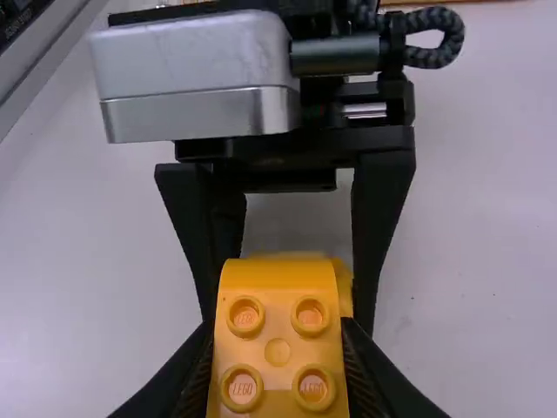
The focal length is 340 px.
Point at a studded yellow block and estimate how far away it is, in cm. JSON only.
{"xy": [277, 359], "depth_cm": 8.3}
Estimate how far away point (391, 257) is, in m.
0.183
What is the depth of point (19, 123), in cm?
28.5
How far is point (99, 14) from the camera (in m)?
0.398
